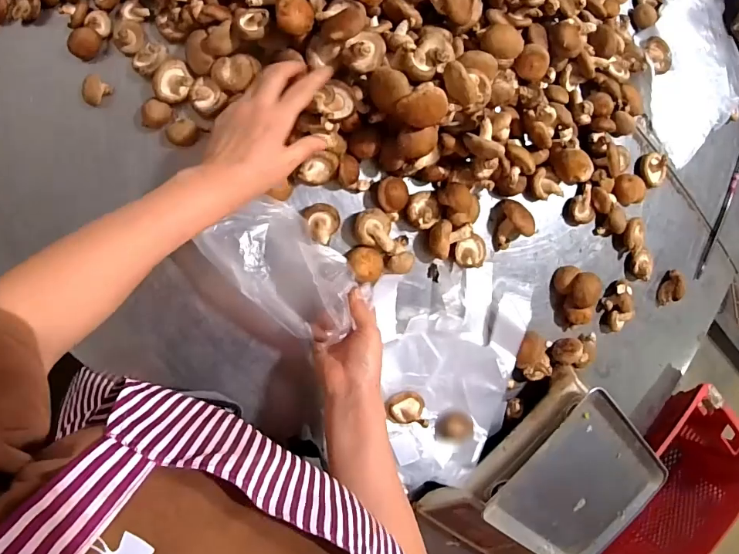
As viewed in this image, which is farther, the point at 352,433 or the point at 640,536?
the point at 640,536

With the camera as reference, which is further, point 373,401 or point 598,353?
point 598,353

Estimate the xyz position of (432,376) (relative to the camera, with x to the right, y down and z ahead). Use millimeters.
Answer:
(90, 140, 654)

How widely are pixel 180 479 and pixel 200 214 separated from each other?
0.229 meters

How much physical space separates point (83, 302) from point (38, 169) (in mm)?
303

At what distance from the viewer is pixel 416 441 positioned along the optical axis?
653mm

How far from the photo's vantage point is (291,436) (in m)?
0.625

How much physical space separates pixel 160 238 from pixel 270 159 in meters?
0.123

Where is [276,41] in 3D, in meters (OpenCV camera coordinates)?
(-0.105, -0.274, 0.498)

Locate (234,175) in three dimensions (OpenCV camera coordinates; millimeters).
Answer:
(-119, -89, 399)

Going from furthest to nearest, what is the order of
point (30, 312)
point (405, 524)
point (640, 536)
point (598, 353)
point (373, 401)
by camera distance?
point (640, 536)
point (598, 353)
point (373, 401)
point (405, 524)
point (30, 312)

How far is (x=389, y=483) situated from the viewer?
46.7cm

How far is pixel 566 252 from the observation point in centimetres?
67.6

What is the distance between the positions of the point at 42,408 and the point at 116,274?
0.140m

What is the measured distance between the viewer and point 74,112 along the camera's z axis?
499mm

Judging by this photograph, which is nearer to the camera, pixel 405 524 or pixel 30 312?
pixel 30 312

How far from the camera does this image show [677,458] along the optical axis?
108.1cm

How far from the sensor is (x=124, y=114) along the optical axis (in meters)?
0.516

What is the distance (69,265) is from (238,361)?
0.959ft

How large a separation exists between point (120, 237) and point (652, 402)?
906mm

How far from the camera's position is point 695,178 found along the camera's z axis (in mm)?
724

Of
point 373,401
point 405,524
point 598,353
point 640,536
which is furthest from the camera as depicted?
point 640,536

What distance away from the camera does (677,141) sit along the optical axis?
691mm
